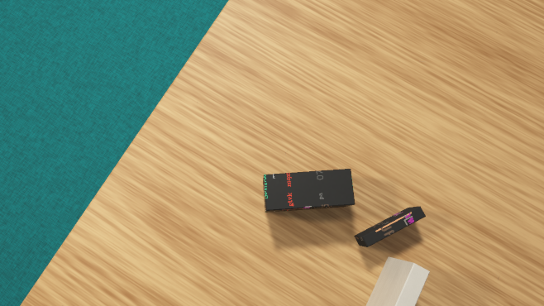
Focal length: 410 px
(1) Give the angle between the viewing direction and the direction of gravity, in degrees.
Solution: 10
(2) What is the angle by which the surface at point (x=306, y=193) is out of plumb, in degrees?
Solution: 90
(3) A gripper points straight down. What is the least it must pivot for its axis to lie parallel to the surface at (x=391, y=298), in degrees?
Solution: 0
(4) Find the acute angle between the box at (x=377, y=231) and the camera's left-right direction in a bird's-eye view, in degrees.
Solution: 27
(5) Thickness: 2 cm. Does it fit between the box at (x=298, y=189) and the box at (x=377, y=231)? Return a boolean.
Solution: true
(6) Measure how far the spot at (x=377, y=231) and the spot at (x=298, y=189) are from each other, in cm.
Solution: 8
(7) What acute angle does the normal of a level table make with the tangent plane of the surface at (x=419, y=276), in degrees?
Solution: 90
